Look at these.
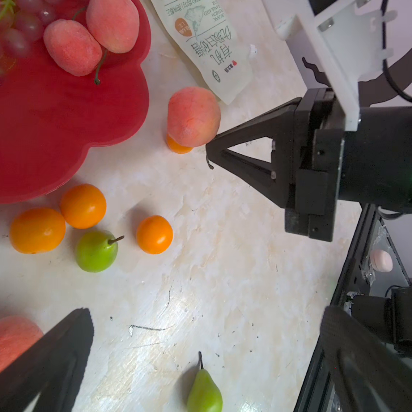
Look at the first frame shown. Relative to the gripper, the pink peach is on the left.
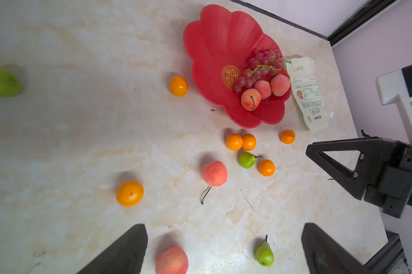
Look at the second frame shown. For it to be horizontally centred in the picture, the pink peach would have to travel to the left.
